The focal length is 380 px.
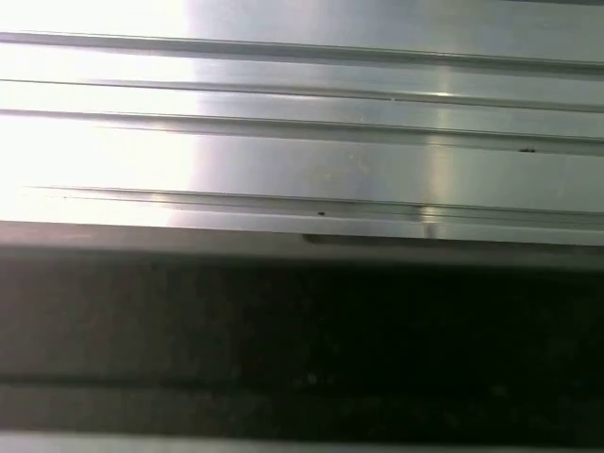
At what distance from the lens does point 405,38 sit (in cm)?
18.7

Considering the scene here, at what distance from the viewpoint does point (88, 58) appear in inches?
7.32

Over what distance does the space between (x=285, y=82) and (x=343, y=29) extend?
39mm

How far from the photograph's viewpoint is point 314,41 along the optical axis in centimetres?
18.6

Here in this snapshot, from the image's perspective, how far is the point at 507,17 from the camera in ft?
0.606

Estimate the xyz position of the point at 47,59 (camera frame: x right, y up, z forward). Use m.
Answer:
(-0.127, 0.086, 0.186)

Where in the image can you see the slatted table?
(302, 142)

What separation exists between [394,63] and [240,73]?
78 mm

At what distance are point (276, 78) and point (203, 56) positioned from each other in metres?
0.039

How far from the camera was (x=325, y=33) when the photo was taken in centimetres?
18.6

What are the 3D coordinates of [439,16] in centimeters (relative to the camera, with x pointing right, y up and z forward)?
(7.0, 10.7, 18.6)

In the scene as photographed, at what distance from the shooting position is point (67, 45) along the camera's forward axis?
18.6 centimetres

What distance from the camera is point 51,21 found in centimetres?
18.4

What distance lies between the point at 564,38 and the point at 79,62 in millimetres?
243

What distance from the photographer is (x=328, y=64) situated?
188mm
